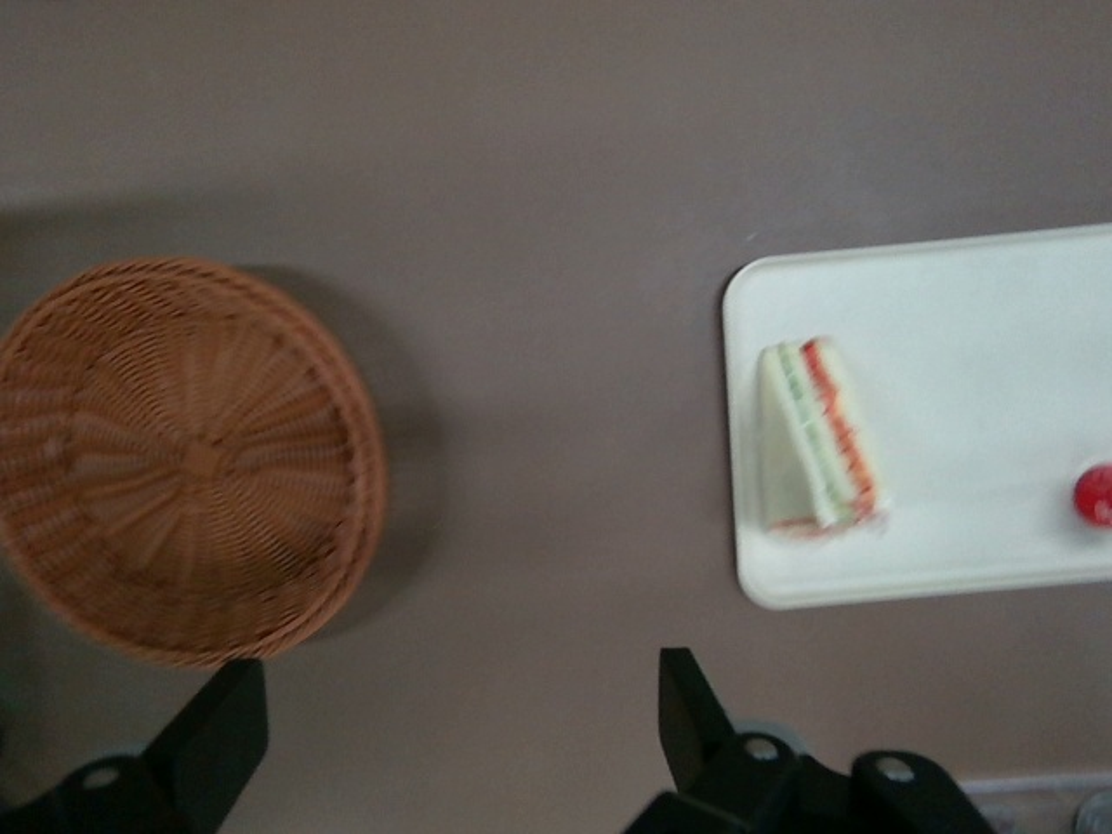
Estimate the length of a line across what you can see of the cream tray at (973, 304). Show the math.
True size ≈ 27.1 cm
Edges: (910, 245), (941, 595)
Size in pixels = √((941 - 910)² + (595 - 245)²) = 351 px
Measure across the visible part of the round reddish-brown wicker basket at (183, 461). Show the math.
True size ≈ 28.9 cm
Edges: (194, 259), (194, 664)
Size in pixels = 664 - 259 = 405 px
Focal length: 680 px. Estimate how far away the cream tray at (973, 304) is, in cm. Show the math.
Distance from the camera = focal length · true size / size in pixels = 680 · 27.1 / 351 = 52.5 cm
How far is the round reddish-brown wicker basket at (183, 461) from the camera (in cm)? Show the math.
Distance from the camera = focal length · true size / size in pixels = 680 · 28.9 / 405 = 48.5 cm
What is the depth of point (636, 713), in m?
0.55
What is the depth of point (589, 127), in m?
0.49
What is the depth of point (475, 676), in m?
0.55
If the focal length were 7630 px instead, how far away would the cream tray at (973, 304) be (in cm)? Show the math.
Distance from the camera = focal length · true size / size in pixels = 7630 · 27.1 / 351 = 589.1 cm
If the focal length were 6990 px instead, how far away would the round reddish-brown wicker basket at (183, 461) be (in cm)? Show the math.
Distance from the camera = focal length · true size / size in pixels = 6990 · 28.9 / 405 = 498.8 cm
